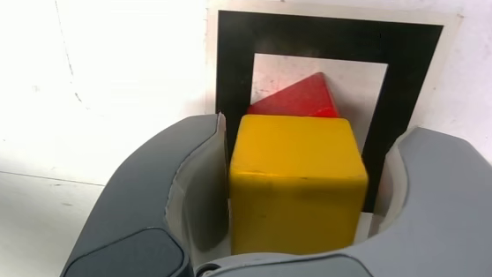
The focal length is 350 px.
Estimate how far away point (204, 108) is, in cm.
18.3
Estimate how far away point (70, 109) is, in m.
0.195
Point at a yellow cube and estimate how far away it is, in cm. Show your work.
Position in the image: (299, 175)
Opposite edges: (230, 184), (366, 184)
Size in pixels = 366 - 230 = 136 px
Real size ~ 3.9 cm
Distance = focal length * real size / size in pixels = 350 * 3.9 / 136 = 10.0 cm
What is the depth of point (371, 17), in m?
0.148
